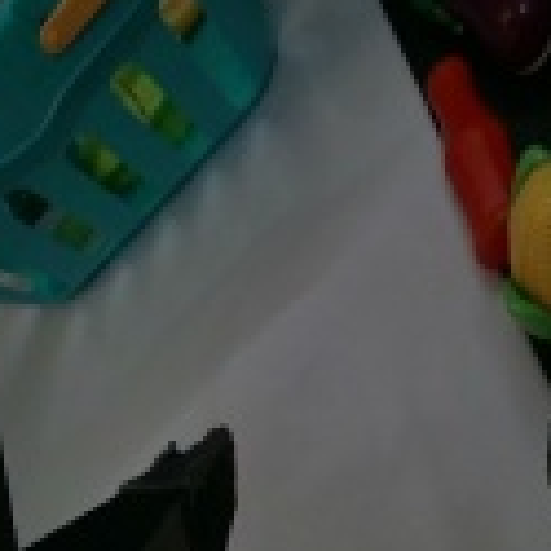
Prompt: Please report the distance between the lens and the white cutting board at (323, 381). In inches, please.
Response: 12.0

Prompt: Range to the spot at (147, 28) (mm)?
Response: 293

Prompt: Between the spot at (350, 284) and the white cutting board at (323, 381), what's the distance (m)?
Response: 0.035

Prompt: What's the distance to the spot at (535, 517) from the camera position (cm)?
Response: 24.4

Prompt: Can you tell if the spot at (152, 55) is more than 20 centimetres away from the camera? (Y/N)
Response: Y

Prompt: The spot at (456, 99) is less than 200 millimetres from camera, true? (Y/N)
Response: N

